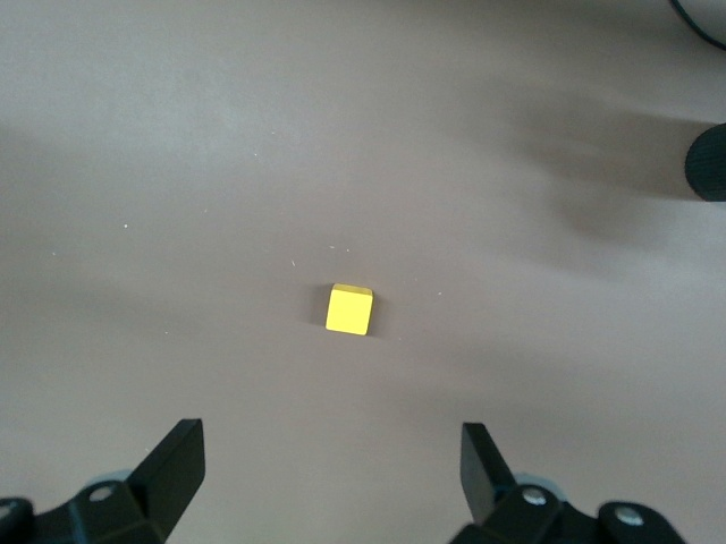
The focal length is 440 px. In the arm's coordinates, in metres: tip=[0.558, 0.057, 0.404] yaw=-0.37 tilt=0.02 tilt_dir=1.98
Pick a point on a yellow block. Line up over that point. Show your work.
Yellow block: pixel (352, 303)
Where the gripper would land: (357, 291)
Error right in the picture ≈ -0.006 m
Error up in the picture ≈ -0.013 m
Picture right, in the arm's axes = (cos(yaw), sin(yaw)) = (cos(-0.37), sin(-0.37)) = (0.932, -0.362)
Picture up, in the arm's axes = (-sin(yaw), cos(yaw)) = (0.362, 0.932)
Move = error right * picture right + error up * picture up = -0.006 * (0.932, -0.362) + (-0.013) * (0.362, 0.932) = (-0.010, -0.010) m
Target = tip + move = (0.558, 0.057) + (-0.010, -0.010) = (0.548, 0.047) m
Distance to move = sqrt((-0.010)^2 + (-0.010)^2) = 0.014 m
Lined up before moving (within 0.02 m)? 0.014 < 0.02, so yes
